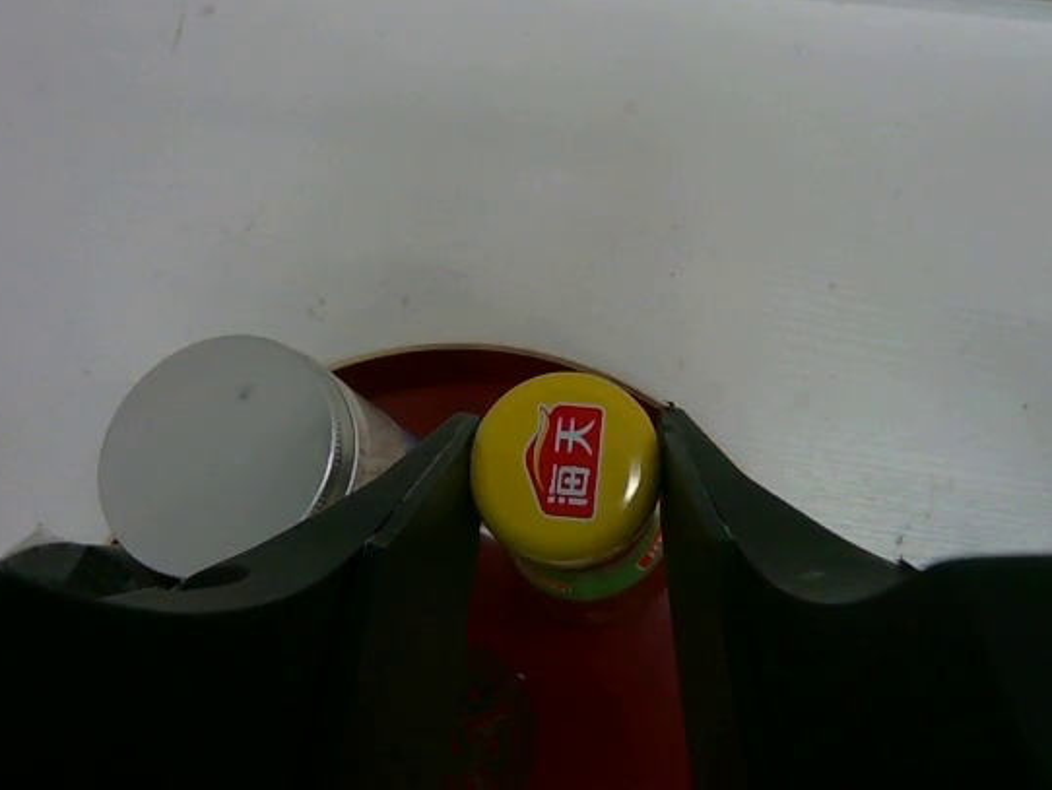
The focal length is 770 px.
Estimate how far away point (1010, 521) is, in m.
0.302
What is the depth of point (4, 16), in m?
0.432
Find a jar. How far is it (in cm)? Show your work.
Pixel: (239, 439)
Edge pixels: (106, 512), (337, 381)
Apparent size = √((337 − 106)² + (512 − 381)²) = 266 px
Actual size ≈ 5.9 cm
Depth = focal length × actual size / apparent size = 770 × 5.9 / 266 = 17.1 cm
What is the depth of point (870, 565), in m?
0.075
